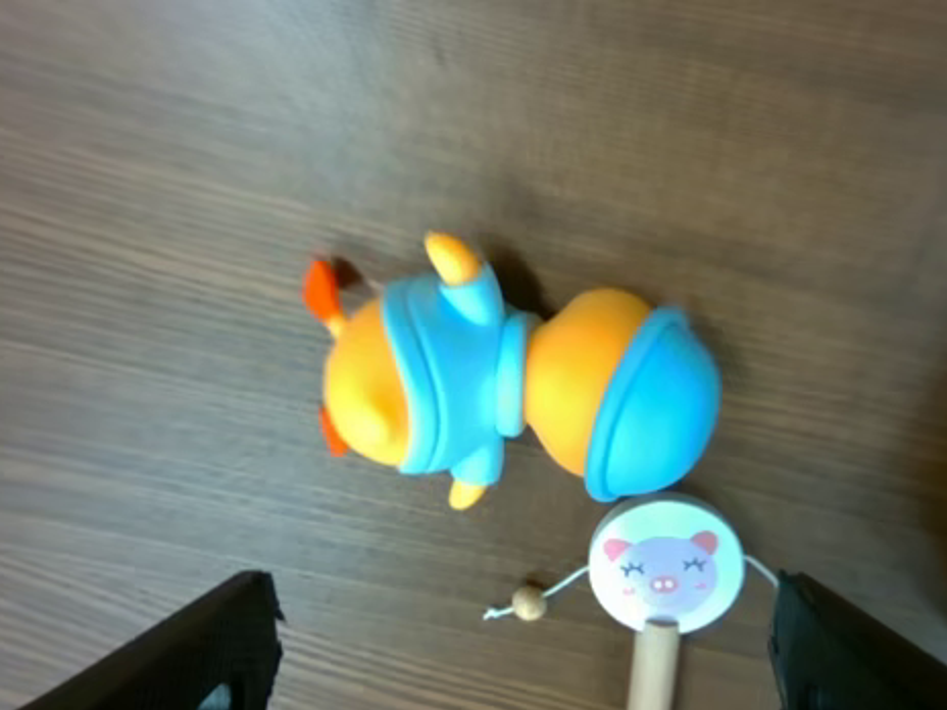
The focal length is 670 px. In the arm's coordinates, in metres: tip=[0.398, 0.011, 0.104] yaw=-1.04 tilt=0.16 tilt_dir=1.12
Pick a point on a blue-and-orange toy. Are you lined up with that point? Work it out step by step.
Blue-and-orange toy: at (452, 370)
Spot straight below the gripper: (551, 405)
Offset right in the picture ≈ -0.025 m
Offset up in the picture ≈ 0.009 m
Picture right, in the arm's axes = (cos(yaw), sin(yaw)) = (cos(-1.04), sin(-1.04)) = (0.506, -0.862)
Picture up, in the arm's axes = (-sin(yaw), cos(yaw)) = (0.862, 0.506)
Move = offset right × picture right + offset up × picture up = -0.025 × (0.506, -0.862) + 0.009 × (0.862, 0.506) = (-0.005, 0.026) m
New position = tip + move = (0.398, 0.011) + (-0.005, 0.026) = (0.393, 0.037) m
Length of the move = √((-0.005)² + 0.026²) = 0.026 m
Lined up (within 0.02 m)? 0.026 ≥ 0.02, so no
